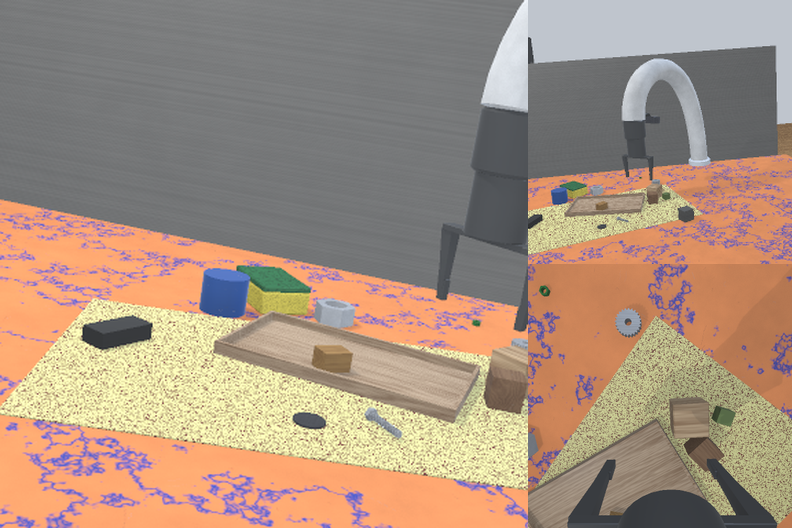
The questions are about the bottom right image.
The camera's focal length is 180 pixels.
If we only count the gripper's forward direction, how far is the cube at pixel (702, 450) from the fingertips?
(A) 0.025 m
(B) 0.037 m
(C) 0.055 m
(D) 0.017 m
(B) 0.037 m
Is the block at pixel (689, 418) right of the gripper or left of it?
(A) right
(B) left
(A) right
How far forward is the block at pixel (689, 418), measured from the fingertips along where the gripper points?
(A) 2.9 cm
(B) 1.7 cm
(A) 2.9 cm
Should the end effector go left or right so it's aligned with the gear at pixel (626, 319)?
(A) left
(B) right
(A) left
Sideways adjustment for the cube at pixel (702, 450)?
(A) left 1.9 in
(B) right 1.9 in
(B) right 1.9 in
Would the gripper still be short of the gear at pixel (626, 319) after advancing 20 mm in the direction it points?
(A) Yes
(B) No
(A) Yes
